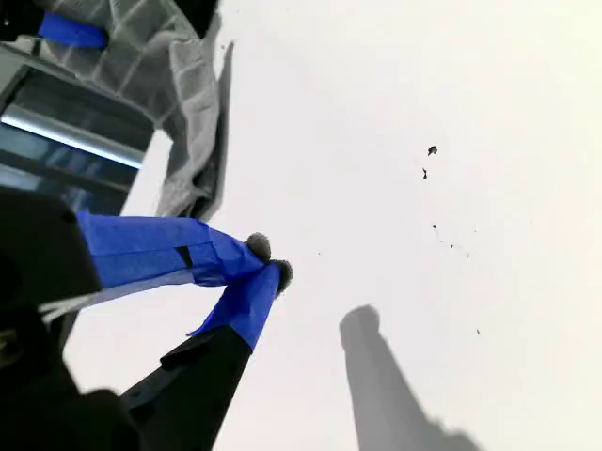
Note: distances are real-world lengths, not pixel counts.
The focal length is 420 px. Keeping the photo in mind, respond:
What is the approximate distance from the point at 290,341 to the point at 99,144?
2756 millimetres

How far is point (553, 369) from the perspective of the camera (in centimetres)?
9.7

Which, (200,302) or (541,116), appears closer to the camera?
(541,116)

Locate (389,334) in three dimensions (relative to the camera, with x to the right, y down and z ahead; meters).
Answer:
(0.028, 0.036, 0.141)

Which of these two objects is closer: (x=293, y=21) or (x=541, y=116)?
(x=541, y=116)

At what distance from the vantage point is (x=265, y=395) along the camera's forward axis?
192mm

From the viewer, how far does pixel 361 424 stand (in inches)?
5.50

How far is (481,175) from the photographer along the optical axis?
12.8cm

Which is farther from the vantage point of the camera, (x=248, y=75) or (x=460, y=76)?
(x=248, y=75)

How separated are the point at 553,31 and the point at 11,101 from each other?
309.1 cm

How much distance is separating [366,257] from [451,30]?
0.090 m

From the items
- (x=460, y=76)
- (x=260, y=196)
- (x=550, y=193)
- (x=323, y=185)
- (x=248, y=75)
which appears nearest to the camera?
(x=550, y=193)

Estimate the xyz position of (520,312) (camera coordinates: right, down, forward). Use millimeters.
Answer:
(54, 22, 107)

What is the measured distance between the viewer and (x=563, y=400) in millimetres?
94

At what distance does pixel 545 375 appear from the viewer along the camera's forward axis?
98 mm

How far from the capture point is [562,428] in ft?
0.301

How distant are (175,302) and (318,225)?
0.601 ft

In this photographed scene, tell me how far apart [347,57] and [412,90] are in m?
0.065

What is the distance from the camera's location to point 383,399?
0.444 feet

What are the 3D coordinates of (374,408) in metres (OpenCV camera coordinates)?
(0.023, 0.059, 0.137)

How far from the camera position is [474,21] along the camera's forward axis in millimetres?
149

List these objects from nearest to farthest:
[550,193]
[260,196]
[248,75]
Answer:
[550,193]
[260,196]
[248,75]

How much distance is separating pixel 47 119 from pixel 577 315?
3.002 metres
